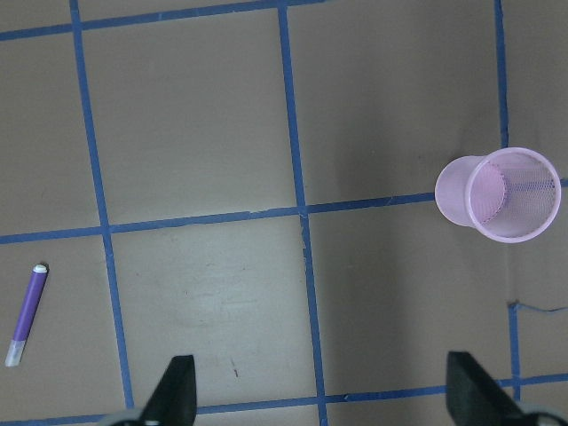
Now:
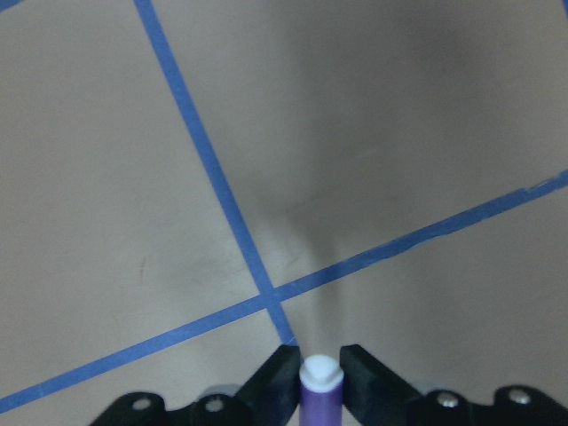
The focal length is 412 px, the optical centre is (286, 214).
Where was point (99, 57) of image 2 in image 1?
[52, 79]
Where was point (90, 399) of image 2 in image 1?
out of view
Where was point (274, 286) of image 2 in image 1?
[108, 224]
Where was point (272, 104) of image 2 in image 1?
[133, 130]
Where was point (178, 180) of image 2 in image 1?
[74, 154]
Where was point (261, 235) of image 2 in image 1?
[109, 195]
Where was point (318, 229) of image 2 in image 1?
[139, 201]
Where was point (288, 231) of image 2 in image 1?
[124, 197]
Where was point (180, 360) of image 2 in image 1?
[48, 249]
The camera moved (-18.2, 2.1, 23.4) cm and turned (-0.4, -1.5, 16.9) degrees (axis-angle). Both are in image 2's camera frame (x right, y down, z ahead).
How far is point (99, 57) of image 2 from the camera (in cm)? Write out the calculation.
Same point in image 1: (52, 79)
Lens distortion: small
With the camera's turn undone = (52, 79) rotated by (0.4, 1.5, -16.9) degrees = (37, 149)
Disparity in y = 149 − 57 = 92 px
Pixels from centre = 149 − 214 = -65 px
Depth = (focal length × move down − pixels from centre × move ahead) / disparity = (412 × 2.1 − (-65) × 23.4) / 92 = (865.2 − (-1521)) / 92 = 2386.2 / 92 = 25.9 cm
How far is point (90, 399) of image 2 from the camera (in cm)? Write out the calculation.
Same point in image 1: out of view, so can't triangulate
Estimated depth ≈ 28.0 cm
